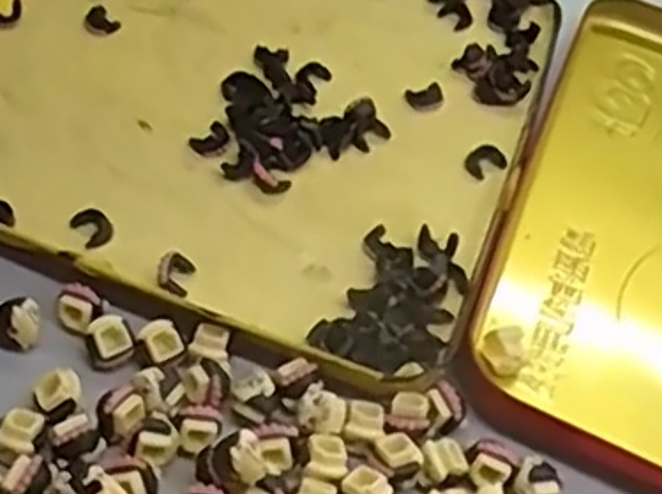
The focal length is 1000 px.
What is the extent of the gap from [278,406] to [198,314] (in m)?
0.04

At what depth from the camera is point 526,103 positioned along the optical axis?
0.44m

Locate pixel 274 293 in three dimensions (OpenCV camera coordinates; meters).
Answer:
(-0.021, 0.017, 0.362)

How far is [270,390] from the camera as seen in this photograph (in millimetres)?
328

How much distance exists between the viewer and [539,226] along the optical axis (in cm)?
40.3

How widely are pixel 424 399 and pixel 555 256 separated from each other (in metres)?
0.10

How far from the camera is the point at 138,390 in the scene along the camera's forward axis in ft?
1.05

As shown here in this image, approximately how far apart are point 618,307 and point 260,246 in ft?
0.46

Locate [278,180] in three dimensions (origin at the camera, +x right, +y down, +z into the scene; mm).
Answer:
(-21, -26, 395)

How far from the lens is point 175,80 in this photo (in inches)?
16.48

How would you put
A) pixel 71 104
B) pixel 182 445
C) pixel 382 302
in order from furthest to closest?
pixel 71 104, pixel 382 302, pixel 182 445

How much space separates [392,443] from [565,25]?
0.768 ft

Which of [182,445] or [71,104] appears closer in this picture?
[182,445]

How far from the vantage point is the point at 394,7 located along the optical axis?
0.48 meters

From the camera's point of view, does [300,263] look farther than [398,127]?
No

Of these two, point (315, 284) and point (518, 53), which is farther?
point (518, 53)

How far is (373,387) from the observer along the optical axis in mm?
335

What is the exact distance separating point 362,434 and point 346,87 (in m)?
0.17

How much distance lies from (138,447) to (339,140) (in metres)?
0.16

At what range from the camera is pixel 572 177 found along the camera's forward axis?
42.7cm

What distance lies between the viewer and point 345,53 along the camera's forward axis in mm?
454

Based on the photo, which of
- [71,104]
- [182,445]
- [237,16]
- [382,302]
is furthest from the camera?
[237,16]

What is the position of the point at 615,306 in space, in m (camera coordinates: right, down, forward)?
(0.108, 0.022, 0.394)
